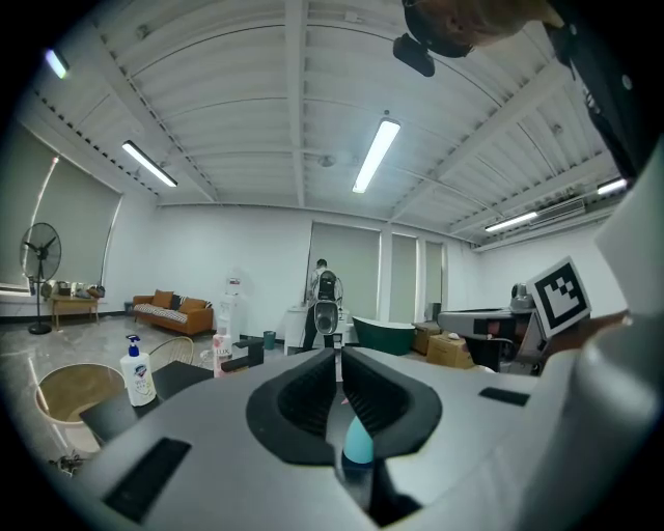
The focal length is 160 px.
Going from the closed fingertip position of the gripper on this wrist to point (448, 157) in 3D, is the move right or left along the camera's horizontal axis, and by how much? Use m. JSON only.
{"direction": "right", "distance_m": 1.442}

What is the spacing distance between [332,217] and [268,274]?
171.7 cm

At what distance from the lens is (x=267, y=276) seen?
2.78 m

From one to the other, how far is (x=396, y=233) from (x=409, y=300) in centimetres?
151.9

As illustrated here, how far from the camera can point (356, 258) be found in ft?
10.55

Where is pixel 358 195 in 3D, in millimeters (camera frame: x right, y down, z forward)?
(458, -1306, 2713)

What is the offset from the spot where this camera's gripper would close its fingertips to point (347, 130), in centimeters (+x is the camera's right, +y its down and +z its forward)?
(14.1, -155.9, 129.3)

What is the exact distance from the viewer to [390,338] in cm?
239.8

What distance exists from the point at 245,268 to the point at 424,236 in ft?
13.13

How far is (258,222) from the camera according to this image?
2886 mm

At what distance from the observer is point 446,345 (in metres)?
1.82

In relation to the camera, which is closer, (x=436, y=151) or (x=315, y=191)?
(x=436, y=151)

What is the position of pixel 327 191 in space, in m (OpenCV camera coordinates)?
(-0.112, -1.362, 2.674)

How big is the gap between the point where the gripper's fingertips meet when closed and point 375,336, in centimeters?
257.9

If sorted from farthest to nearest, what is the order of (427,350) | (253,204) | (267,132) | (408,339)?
(253,204), (408,339), (427,350), (267,132)

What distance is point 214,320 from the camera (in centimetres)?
249.5

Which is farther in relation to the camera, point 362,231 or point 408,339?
point 362,231

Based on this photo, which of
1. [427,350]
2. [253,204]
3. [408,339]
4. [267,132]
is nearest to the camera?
[267,132]

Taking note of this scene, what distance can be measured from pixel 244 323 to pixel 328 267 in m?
1.94

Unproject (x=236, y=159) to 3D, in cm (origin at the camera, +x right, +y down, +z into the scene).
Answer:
(-143.0, -157.9, 181.7)

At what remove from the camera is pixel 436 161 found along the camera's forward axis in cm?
161.2

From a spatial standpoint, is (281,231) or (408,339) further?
(281,231)

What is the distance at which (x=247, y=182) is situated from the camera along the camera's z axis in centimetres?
239.1

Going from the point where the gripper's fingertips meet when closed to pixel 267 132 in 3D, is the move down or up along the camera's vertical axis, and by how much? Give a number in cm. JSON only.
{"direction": "up", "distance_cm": 163.9}

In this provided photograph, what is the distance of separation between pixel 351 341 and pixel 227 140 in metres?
3.66

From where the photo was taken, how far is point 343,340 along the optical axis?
2.43 metres

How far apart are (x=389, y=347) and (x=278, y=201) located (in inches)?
132.07
